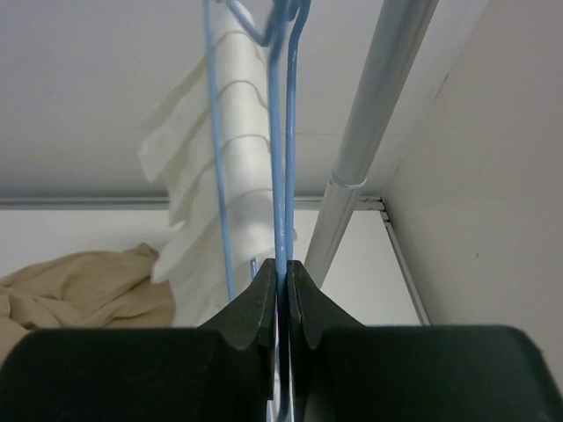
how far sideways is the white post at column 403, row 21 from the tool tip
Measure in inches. 1.8 in to the right.
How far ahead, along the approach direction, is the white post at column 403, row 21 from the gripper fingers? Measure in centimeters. Around 5.8 cm.
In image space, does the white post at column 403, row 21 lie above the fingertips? Yes.
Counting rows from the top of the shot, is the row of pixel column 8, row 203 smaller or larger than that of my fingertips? Smaller.
